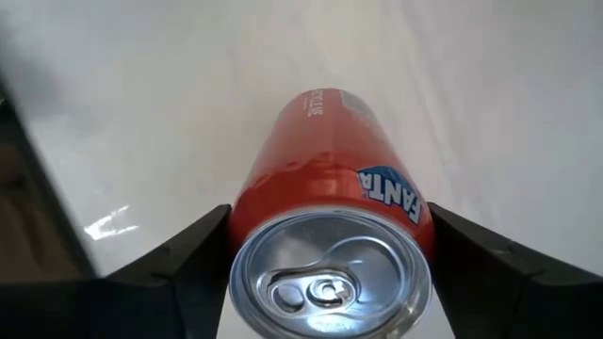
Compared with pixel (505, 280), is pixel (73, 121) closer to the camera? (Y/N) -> N
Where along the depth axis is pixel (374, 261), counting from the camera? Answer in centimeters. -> 7.1 centimeters
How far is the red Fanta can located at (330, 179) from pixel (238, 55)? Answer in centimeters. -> 18.4 centimeters
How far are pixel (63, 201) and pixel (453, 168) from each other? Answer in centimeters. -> 31.4 centimeters
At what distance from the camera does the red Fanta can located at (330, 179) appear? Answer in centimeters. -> 7.0 centimeters
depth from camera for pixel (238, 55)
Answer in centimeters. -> 22.4 centimeters
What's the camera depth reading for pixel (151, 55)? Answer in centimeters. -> 22.8 centimeters
